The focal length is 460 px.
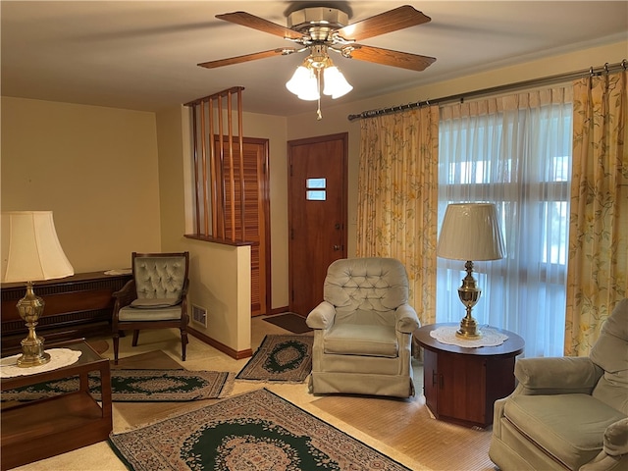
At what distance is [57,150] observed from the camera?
4.70 m

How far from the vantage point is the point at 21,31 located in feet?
8.50

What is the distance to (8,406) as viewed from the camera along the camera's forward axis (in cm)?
285

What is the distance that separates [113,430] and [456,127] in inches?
128

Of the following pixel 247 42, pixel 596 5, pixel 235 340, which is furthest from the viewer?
pixel 235 340

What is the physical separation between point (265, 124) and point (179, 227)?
5.11 feet

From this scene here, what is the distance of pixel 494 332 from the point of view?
3.15 metres

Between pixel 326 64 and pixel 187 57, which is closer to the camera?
pixel 326 64

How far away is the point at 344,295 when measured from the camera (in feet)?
12.3

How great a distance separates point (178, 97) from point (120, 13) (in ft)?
6.89

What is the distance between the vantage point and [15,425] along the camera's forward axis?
104 inches

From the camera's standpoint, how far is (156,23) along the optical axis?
2459 millimetres

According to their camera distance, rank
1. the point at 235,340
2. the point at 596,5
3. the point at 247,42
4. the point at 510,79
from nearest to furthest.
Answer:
the point at 596,5, the point at 247,42, the point at 510,79, the point at 235,340

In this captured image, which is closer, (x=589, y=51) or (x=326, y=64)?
(x=326, y=64)

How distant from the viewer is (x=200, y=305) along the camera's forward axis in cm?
473

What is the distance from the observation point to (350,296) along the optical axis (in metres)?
3.77

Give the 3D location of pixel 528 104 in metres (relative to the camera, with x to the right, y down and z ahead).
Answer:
(1.49, -0.91, 3.23)

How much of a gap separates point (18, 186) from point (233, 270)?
7.63 ft

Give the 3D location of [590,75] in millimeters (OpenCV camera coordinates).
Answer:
(1719, -998, 2885)

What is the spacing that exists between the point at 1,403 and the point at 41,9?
98.5 inches

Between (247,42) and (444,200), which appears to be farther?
(444,200)

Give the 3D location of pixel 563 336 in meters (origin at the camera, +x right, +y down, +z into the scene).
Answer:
(1.69, 0.68, 3.13)

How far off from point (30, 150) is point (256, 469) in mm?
3847
